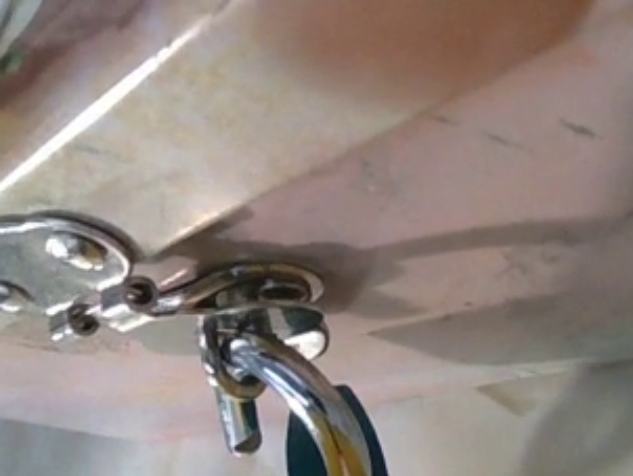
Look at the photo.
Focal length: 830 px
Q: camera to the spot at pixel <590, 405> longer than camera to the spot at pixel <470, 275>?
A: yes
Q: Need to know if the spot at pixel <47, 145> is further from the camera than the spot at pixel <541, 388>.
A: no
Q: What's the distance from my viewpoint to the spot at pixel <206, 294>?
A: approx. 8.4 cm
